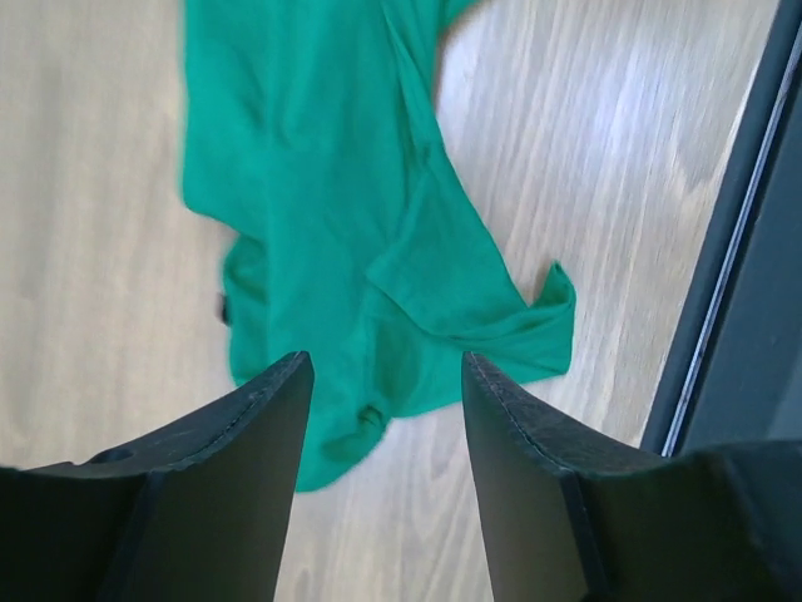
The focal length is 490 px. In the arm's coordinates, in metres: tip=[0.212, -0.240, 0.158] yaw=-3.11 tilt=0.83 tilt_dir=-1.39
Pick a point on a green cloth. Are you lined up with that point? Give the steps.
Green cloth: at (366, 264)
Where the gripper would land if it went straight down: (431, 319)
Error right in the image ~ -0.037 m
Error up in the image ~ 0.032 m
Image right, in the arm's axes = (cos(yaw), sin(yaw)) = (cos(-3.11), sin(-3.11)) = (-1.000, -0.032)
Image up, in the arm's axes = (-sin(yaw), cos(yaw)) = (0.032, -1.000)
Move = error right * image right + error up * image up = -0.037 * (-1.000, -0.032) + 0.032 * (0.032, -1.000) = (0.038, -0.031) m
Goal = tip + move = (0.212, -0.240) + (0.038, -0.031) = (0.250, -0.271) m
Distance to move = sqrt(0.038**2 + (-0.031)**2) = 0.049 m
Lined up (within 0.02 m)? 0.049 >= 0.02, so no
